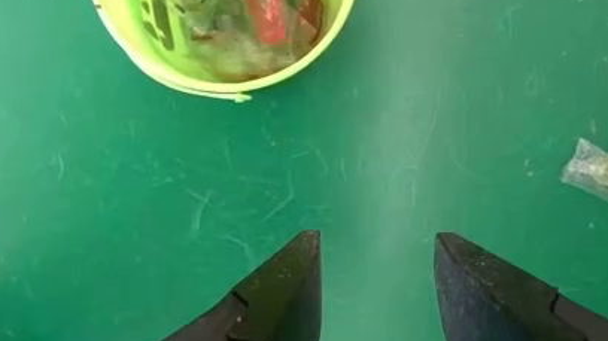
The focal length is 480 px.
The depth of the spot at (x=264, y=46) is 333 millimeters.
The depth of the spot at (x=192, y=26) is 343 millimeters.
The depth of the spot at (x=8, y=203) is 381 millimeters.
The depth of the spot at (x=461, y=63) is 373 millimeters.
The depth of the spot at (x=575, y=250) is 374 millimeters.
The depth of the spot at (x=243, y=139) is 377 millimeters.
